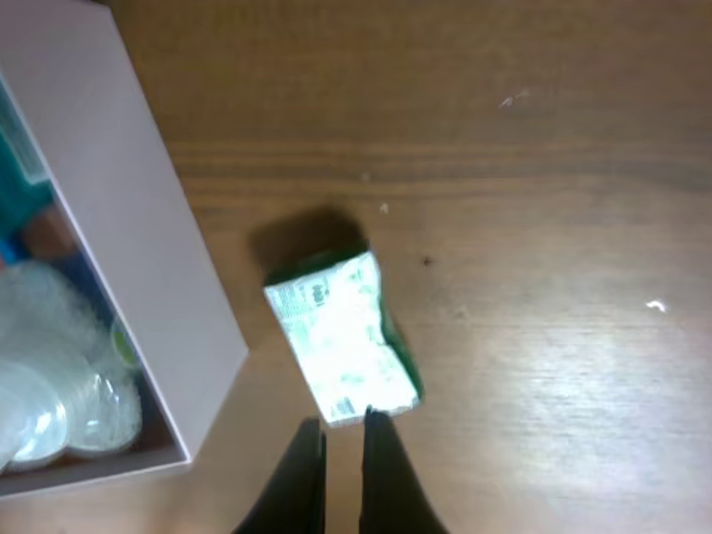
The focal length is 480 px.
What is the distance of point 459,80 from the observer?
22.2 cm

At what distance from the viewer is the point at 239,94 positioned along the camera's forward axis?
8.98 inches

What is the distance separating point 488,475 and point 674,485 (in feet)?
0.35

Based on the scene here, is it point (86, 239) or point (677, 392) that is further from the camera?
point (677, 392)

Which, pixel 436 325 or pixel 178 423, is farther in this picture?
pixel 436 325

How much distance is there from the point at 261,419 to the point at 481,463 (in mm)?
139

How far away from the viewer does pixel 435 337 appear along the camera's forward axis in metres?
0.27

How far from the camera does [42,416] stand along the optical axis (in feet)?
0.60

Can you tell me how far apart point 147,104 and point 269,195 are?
0.07m

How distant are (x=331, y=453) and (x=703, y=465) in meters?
0.22

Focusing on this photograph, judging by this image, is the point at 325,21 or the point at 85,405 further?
the point at 325,21

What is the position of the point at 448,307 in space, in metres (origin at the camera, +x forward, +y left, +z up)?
(0.263, -0.050, -0.022)

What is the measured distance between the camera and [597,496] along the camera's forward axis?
1.001 ft

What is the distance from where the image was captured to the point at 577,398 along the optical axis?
11.02 inches

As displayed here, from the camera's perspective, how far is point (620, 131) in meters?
0.23

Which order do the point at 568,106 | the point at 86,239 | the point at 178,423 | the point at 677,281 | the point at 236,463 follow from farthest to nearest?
1. the point at 236,463
2. the point at 677,281
3. the point at 568,106
4. the point at 178,423
5. the point at 86,239

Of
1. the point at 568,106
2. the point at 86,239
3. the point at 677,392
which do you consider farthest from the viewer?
the point at 677,392

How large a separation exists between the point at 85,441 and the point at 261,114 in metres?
0.17

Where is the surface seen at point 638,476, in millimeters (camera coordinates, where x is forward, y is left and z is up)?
(298, -169, -126)

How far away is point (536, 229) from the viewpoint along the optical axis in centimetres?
24.5

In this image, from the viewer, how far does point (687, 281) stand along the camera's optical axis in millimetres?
251

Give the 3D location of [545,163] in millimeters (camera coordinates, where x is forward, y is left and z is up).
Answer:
(233, -89, 49)

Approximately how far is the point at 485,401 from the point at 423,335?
0.186 ft
